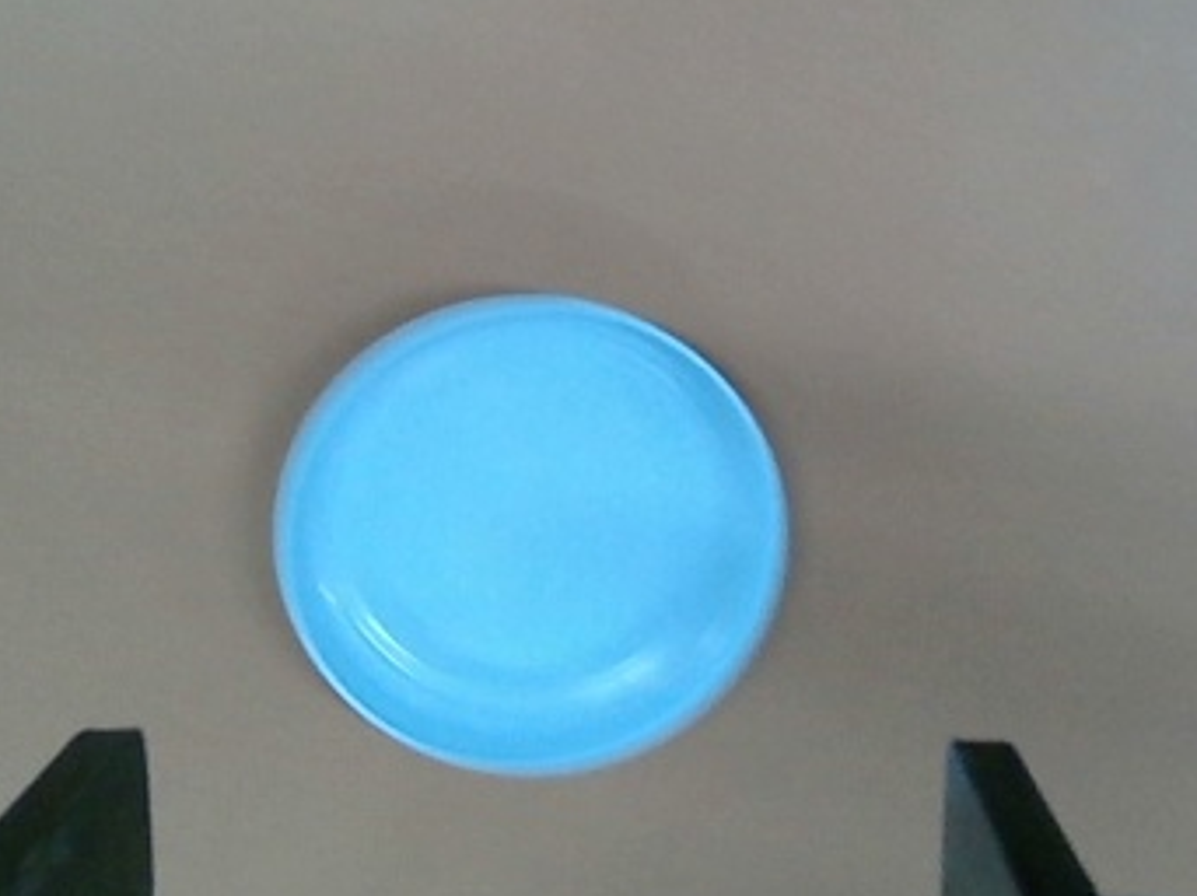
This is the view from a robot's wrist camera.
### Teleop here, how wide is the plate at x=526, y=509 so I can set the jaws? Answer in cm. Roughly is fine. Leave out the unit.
20

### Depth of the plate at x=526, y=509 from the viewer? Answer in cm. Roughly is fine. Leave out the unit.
55

